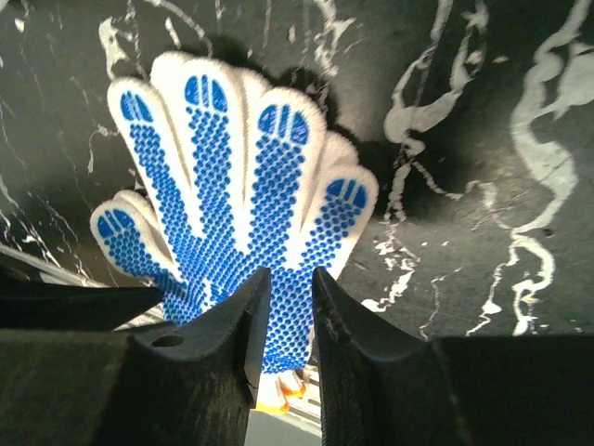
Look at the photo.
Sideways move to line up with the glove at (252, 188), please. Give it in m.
0.017 to the left
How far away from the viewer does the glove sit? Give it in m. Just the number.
0.158
